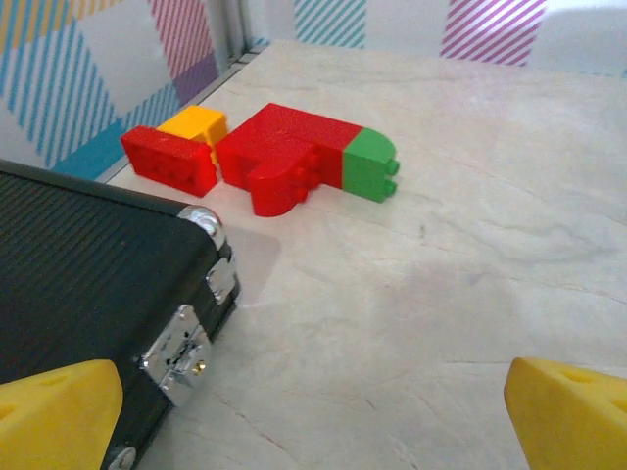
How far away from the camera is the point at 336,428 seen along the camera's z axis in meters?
0.157

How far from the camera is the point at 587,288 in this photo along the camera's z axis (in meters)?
0.197

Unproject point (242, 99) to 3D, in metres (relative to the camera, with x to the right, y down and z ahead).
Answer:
(-0.061, -0.128, 0.359)

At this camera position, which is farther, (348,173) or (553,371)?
(348,173)

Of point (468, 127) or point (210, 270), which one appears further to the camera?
point (468, 127)

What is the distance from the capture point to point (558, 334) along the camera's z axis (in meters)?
0.180

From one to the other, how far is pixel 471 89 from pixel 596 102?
4.00 inches

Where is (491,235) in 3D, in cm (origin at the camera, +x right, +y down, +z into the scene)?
(10.8, 0.0, 22.5)

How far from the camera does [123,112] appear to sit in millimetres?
378

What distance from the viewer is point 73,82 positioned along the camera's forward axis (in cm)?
32.2

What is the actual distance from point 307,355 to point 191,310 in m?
0.062

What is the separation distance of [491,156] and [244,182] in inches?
7.06

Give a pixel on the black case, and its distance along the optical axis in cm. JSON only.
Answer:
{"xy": [89, 283], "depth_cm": 13.0}

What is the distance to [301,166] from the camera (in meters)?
0.237

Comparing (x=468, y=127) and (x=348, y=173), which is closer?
(x=348, y=173)

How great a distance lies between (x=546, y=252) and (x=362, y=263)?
10.4cm

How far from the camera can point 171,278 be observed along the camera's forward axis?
0.136m

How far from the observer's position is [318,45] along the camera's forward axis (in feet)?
1.450
